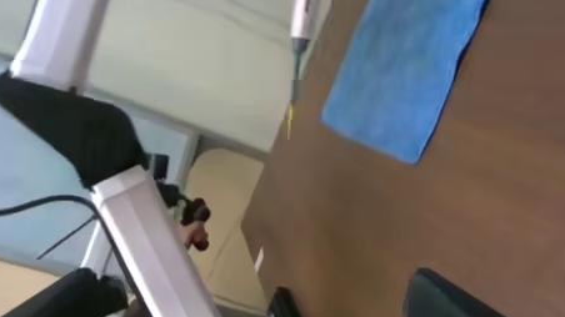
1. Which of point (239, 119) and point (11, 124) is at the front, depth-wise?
Looks like point (11, 124).
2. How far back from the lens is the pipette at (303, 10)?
Its depth is about 52.7 cm.
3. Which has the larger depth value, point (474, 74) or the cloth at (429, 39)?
The cloth at (429, 39), it's more distant.
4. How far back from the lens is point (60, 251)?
Looks like 118.7 cm.
